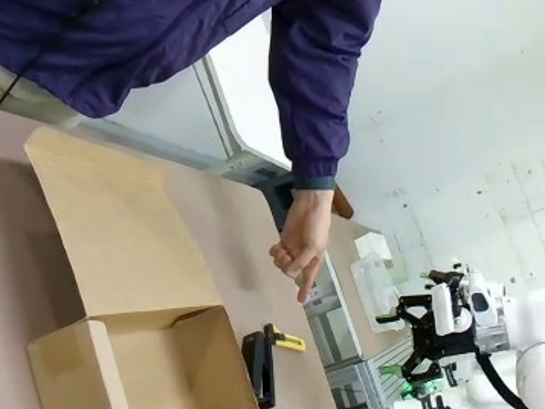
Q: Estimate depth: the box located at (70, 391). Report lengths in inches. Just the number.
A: 17.1
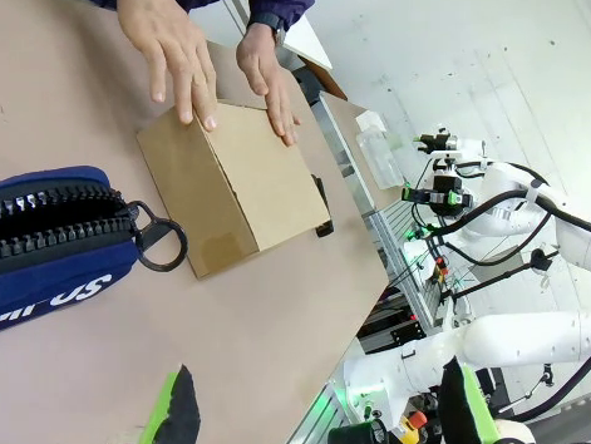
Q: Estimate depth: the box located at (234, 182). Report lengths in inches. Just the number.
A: 17.9
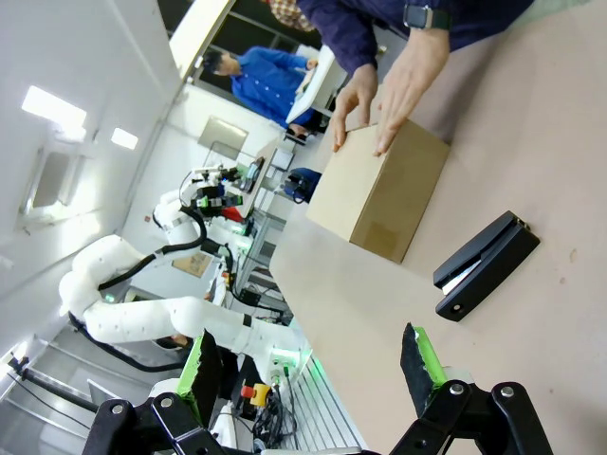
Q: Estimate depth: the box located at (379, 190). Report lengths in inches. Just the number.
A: 17.5
